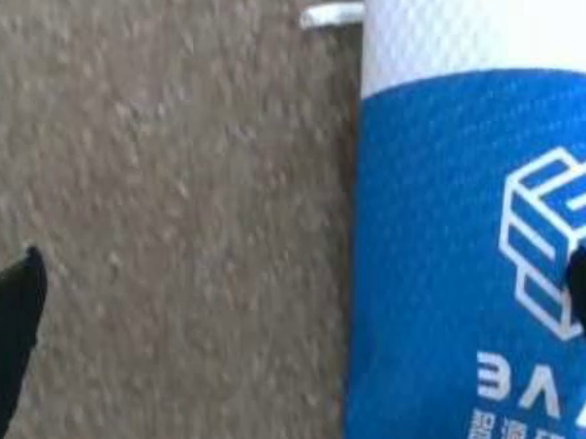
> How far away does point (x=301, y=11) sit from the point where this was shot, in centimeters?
15.8 cm
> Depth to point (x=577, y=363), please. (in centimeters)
12.8 cm
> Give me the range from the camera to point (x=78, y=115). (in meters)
0.142 m
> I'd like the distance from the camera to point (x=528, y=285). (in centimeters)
13.1 cm
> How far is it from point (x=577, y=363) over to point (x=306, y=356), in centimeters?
6.1 cm
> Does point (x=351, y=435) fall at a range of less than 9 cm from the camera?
no
